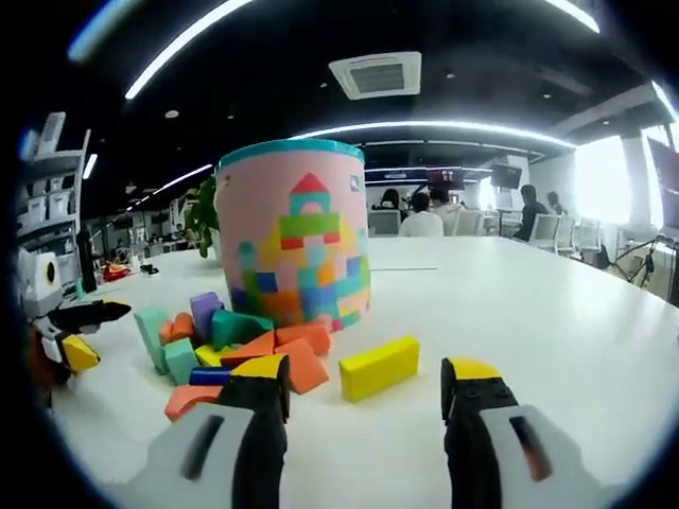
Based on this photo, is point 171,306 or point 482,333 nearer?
point 482,333

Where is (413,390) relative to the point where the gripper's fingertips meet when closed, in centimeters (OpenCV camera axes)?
(3.0, 4.0, 1.1)

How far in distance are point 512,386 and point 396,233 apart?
106.48 inches

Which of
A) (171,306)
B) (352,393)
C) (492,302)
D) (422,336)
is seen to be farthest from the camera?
(171,306)

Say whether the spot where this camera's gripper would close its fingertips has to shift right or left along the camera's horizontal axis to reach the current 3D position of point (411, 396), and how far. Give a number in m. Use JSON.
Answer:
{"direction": "right", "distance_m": 0.027}

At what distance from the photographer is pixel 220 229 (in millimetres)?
217

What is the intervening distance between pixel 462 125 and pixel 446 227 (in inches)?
96.04

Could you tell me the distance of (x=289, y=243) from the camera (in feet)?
0.648

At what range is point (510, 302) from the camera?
25.3 centimetres

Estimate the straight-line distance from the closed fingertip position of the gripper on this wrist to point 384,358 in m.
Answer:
0.016

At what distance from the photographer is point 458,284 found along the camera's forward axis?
34.7 cm

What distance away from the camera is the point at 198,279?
0.469m

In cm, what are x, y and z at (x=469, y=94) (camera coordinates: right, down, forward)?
(165.4, -242.7, 229.5)

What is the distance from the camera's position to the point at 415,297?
12.30 inches

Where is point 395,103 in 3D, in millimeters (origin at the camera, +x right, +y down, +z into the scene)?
(595, -2433, 2812)

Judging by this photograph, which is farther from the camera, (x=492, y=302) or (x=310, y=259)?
(x=492, y=302)

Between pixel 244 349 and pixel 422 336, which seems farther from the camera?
pixel 422 336

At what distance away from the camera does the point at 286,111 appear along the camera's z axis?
2822 mm

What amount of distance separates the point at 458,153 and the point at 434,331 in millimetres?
5957

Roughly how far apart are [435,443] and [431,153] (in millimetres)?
5908

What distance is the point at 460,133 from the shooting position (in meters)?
3.901

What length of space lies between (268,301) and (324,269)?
0.064 metres

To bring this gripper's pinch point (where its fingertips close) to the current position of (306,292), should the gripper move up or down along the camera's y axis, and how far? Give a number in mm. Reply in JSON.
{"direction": "up", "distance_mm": 24}

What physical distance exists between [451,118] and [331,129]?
2.227 meters

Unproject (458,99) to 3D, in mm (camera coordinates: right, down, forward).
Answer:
(1548, -2443, 2473)

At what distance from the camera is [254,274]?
201mm

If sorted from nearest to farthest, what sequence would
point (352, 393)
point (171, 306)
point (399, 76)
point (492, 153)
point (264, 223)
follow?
point (352, 393), point (264, 223), point (171, 306), point (399, 76), point (492, 153)
